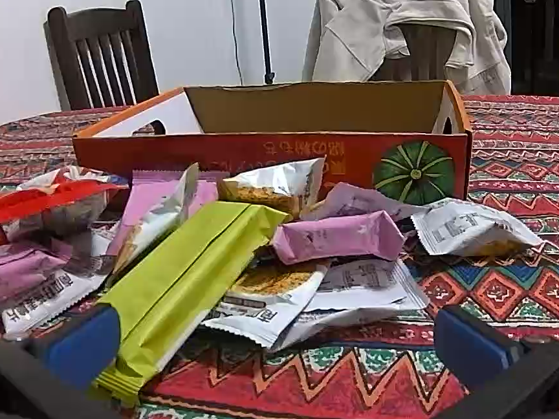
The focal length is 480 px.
(1) If this photo were mirrored horizontally, which would appear on the right, the green packet at <171, 289> or the pink snack packet at <372, 234>?
Solution: The green packet.
(2) If a marble started at the green packet at <171, 289> and rolled straight toward the right edge of the photo, would it cross the photo's centre line?
Solution: Yes.
